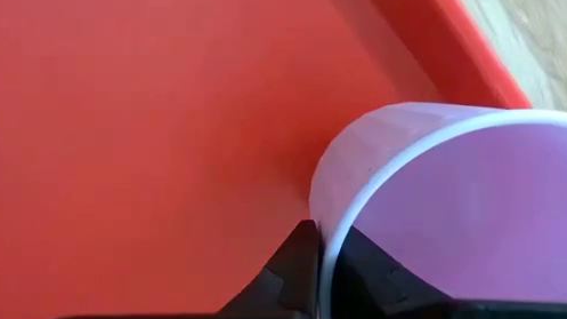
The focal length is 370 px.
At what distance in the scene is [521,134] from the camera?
11.6 cm

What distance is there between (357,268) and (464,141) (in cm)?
8.7

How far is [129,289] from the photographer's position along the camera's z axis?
200 mm

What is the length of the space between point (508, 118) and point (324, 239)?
48 mm

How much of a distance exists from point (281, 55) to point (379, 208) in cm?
8.5

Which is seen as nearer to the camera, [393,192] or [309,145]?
[393,192]

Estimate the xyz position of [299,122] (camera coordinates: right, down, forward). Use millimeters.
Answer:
(8, -18, 184)

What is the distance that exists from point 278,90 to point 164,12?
0.211ft

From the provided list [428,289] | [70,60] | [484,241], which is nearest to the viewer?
[428,289]

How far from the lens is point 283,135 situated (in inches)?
7.30

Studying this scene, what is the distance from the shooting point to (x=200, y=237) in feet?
0.64

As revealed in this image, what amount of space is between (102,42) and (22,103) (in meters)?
0.05

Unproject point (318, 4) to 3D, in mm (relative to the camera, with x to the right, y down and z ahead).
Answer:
(16, -72, 174)

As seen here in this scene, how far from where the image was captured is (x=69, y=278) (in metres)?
0.20

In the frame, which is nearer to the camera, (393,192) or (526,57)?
(393,192)

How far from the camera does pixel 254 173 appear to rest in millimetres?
189

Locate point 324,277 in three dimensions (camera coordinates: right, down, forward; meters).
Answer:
(0.009, 0.027, 0.083)

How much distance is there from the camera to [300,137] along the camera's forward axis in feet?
0.61

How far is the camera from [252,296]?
62mm

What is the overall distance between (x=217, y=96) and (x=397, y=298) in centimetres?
14.2

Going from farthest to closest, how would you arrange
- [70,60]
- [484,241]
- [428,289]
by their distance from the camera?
[70,60]
[484,241]
[428,289]

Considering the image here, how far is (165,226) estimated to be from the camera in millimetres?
193

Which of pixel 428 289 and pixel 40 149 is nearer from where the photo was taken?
pixel 428 289
